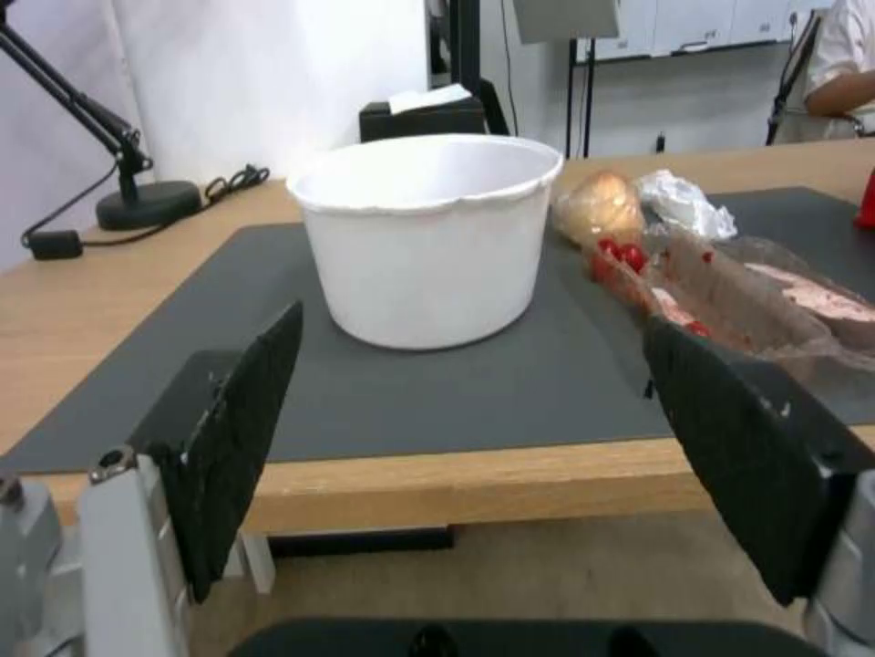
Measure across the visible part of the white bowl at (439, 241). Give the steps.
True span ≈ 18.2 cm
Edges: (314, 252), (543, 232)
Span in pixels = √((543 − 314)² + (252 − 232)²) = 230 px
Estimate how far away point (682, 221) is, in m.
0.527
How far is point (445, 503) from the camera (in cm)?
26.0
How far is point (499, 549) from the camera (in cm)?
120.4
